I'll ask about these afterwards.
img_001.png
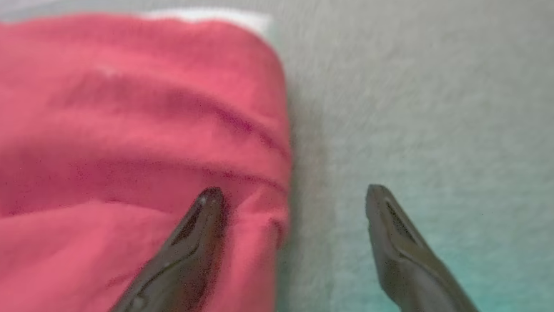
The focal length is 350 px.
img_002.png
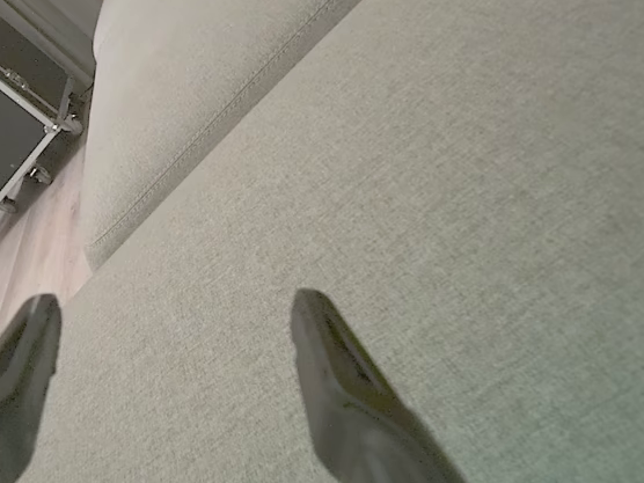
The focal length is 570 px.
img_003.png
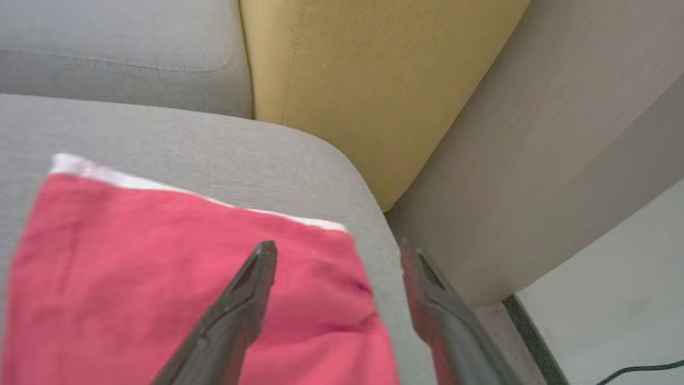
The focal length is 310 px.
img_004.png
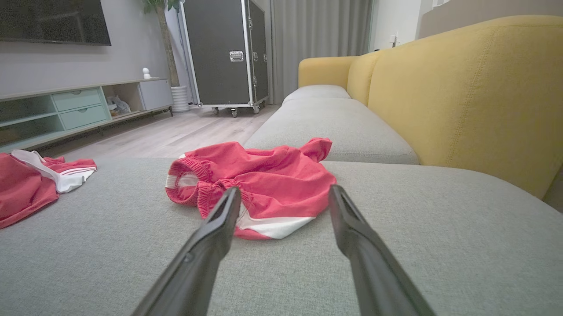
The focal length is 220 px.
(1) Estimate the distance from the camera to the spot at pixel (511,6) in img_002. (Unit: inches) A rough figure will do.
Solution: approximately 11 inches
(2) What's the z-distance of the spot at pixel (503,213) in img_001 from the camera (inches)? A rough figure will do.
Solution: approximately 5 inches
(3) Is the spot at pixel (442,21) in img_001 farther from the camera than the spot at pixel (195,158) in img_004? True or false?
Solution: false
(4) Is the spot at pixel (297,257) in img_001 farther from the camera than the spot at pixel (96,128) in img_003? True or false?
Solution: false
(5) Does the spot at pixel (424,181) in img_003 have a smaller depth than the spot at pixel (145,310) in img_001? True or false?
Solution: false
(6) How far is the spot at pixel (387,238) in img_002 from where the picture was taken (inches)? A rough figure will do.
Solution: approximately 9 inches
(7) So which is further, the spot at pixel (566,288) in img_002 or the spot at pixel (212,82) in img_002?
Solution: the spot at pixel (212,82) in img_002
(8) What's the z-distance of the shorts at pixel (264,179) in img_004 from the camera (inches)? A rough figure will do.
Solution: approximately 12 inches
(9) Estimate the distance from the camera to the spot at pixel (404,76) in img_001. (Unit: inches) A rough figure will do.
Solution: approximately 6 inches
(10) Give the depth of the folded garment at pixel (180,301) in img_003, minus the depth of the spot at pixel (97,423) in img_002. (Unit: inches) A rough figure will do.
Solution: -4 inches
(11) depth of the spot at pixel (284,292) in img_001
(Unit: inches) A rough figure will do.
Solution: approximately 5 inches
